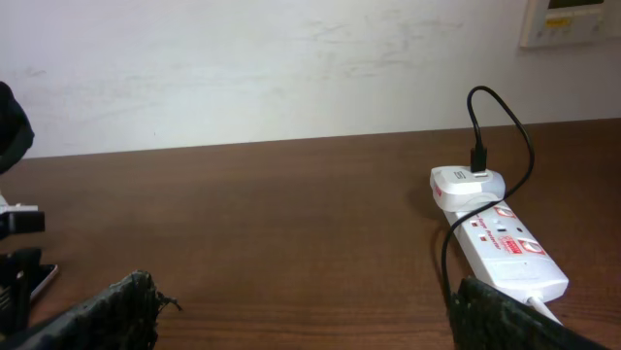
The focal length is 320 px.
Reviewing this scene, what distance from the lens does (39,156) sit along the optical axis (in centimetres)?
67.6

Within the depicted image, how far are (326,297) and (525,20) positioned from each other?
21.26 inches

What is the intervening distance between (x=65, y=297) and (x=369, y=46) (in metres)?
0.544

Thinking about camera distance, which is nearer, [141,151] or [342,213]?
[342,213]

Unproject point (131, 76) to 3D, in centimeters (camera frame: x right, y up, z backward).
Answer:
(-32.9, 18.2, -58.3)

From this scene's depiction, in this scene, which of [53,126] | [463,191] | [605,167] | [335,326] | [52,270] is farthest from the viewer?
[53,126]

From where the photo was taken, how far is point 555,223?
353mm

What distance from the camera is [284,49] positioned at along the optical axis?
0.550m

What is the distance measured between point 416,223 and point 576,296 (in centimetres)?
15.5

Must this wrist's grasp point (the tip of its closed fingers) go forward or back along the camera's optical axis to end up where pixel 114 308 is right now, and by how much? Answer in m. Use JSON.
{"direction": "back", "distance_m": 0.019}

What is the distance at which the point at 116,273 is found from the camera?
1.135 ft

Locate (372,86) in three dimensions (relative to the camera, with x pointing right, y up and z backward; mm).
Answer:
(118, 160, -575)

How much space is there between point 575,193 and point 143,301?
1.634ft

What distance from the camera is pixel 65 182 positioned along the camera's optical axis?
56.1 cm

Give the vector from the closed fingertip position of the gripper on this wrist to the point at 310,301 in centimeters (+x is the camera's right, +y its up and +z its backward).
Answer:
(0.2, -8.4, -19.7)

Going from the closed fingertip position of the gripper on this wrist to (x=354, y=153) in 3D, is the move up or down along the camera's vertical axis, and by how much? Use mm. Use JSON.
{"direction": "up", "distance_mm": 71}

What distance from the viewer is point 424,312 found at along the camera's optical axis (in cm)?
27.1

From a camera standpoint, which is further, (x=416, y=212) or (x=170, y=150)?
(x=170, y=150)

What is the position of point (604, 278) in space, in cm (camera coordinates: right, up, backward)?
(27.0, -9.5, -28.5)

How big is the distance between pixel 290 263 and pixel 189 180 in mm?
273

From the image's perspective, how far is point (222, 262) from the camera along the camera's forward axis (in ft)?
1.140

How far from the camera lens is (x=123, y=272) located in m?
0.346

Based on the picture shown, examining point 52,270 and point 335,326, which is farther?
point 52,270

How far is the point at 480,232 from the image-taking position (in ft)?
1.027

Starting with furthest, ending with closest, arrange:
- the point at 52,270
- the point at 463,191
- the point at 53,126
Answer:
the point at 53,126 > the point at 52,270 > the point at 463,191

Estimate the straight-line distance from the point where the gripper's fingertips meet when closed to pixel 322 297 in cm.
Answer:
21.5

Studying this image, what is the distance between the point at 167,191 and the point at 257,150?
18.2 cm
